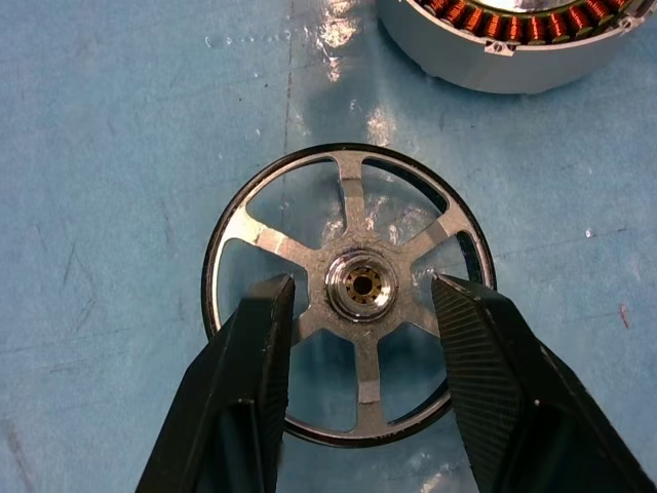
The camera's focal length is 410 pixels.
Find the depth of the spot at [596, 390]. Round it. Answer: Approx. 12 cm.
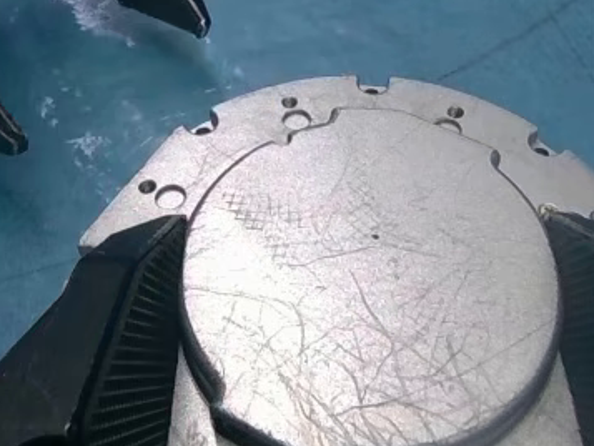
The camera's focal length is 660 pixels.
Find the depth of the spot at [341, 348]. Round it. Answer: Approx. 9 cm.
